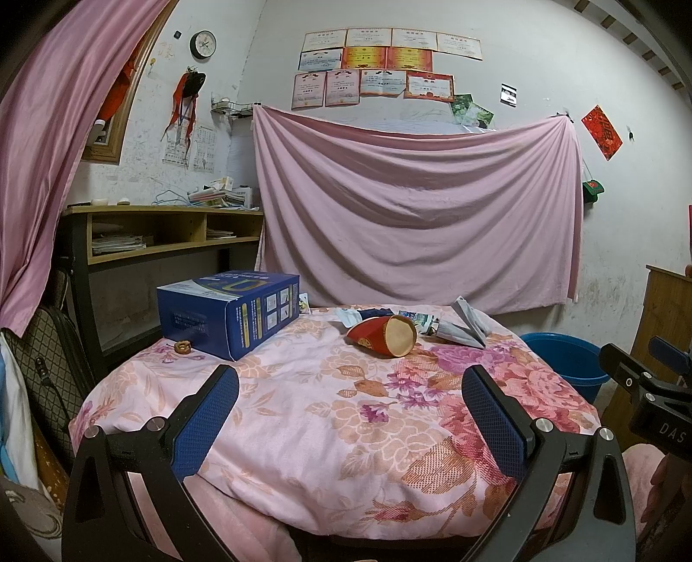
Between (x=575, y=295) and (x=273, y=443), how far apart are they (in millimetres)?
1544

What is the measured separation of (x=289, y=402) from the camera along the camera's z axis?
20.6 centimetres

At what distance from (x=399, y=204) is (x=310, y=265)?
20.27 inches

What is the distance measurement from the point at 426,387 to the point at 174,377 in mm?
245

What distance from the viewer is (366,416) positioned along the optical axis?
0.196 m

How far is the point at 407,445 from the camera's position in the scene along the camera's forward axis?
162mm

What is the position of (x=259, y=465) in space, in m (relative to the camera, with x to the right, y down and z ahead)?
(-0.061, 0.120, 0.147)

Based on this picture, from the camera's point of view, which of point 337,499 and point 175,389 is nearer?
point 337,499

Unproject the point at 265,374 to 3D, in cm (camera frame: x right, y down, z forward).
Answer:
(-8.4, 8.5, 25.7)

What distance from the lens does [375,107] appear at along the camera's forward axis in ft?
3.797

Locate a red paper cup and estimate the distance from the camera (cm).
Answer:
[383,335], 30.1 cm

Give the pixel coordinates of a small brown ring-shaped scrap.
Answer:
(181, 347)

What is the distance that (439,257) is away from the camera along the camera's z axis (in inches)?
47.82

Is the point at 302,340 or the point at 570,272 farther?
the point at 570,272

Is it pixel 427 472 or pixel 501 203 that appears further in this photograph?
pixel 501 203

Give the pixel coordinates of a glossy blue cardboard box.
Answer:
[229,311]

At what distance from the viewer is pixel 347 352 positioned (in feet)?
1.034

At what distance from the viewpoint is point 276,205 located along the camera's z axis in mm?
1247

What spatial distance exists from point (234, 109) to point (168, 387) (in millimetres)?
1623

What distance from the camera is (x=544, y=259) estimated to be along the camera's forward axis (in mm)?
1081
